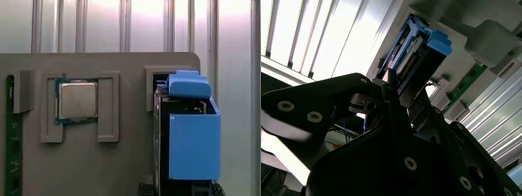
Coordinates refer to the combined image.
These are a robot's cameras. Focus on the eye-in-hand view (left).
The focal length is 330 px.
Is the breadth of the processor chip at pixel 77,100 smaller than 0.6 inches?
No
